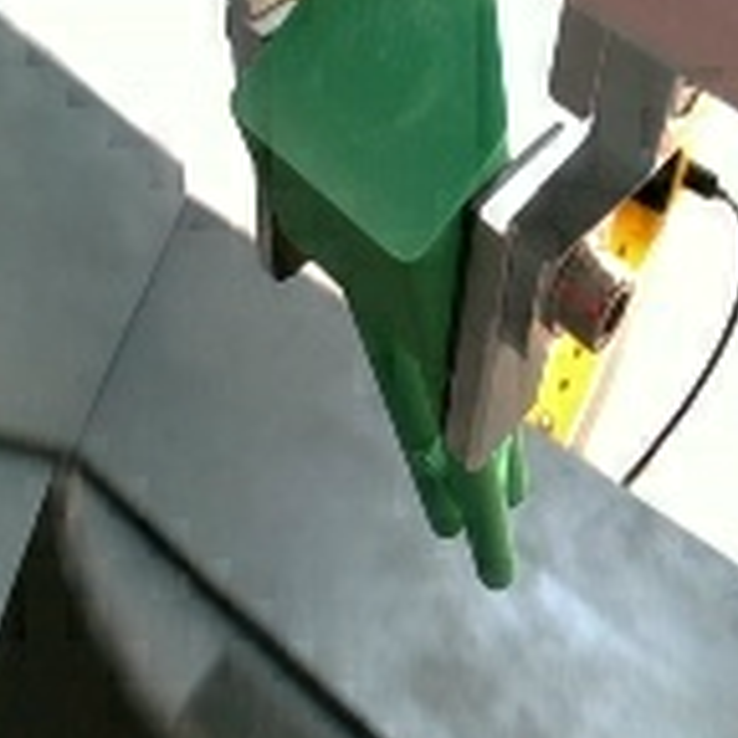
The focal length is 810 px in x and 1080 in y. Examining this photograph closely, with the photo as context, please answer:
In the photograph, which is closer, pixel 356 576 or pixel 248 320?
pixel 356 576

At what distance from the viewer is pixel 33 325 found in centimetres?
45.4

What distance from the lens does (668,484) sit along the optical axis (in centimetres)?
55.9

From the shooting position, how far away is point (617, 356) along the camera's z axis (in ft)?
1.942

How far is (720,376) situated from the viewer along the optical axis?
0.559 metres

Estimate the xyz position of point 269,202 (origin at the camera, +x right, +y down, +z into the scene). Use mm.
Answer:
(-17, -21, 137)

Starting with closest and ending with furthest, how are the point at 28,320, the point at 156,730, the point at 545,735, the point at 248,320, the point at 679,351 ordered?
the point at 156,730 < the point at 545,735 < the point at 28,320 < the point at 248,320 < the point at 679,351

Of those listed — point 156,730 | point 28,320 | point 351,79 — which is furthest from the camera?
point 28,320

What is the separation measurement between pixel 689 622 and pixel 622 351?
207mm

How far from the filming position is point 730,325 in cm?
53.5

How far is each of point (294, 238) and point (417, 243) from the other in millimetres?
31

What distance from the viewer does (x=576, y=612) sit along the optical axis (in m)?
0.417

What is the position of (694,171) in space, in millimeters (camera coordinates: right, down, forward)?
(209, -94, 534)

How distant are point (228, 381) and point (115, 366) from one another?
74mm

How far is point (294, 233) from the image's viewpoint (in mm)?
135

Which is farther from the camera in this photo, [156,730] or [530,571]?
[530,571]

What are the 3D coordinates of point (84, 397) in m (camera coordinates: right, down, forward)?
(-0.172, 0.013, 0.481)

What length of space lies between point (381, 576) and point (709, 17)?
0.369 m

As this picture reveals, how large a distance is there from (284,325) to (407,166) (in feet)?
1.397

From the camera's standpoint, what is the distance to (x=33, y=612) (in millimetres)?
172

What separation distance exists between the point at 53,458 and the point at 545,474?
286mm

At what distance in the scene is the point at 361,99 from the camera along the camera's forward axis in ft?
0.406

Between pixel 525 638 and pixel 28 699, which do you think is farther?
pixel 525 638
